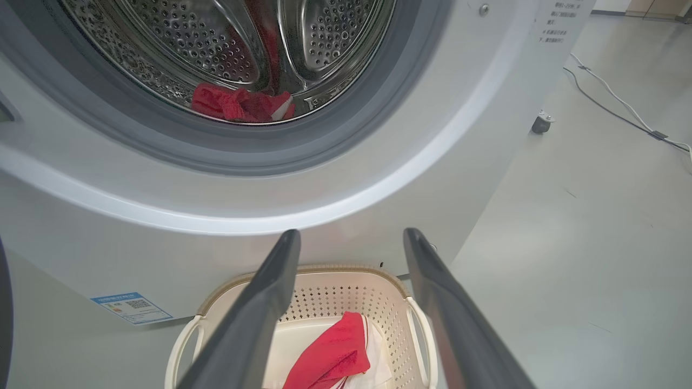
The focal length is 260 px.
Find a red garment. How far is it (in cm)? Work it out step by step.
Pixel: (229, 104)
Endpoints: (192, 99), (278, 108)
Apparent size = sqrt((278 - 192)^2 + (108 - 99)^2) = 86 px
True size ≈ 9.3 cm
Depth = focal length * true size / apparent size = 260 * 9.3 / 86 = 28.1 cm
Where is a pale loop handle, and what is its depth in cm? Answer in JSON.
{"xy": [174, 365], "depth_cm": 26.4}
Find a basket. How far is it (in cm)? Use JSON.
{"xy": [335, 289], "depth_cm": 37.5}
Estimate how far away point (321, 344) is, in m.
0.308
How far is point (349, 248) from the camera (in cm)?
35.9
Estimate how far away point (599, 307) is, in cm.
45.1
